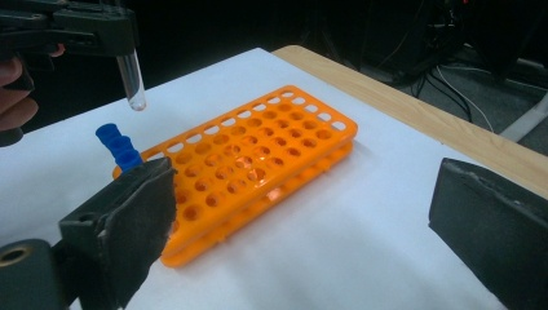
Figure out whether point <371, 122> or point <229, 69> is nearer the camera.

point <371, 122>

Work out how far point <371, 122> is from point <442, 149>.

9.4 cm

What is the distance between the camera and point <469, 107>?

142.9 cm

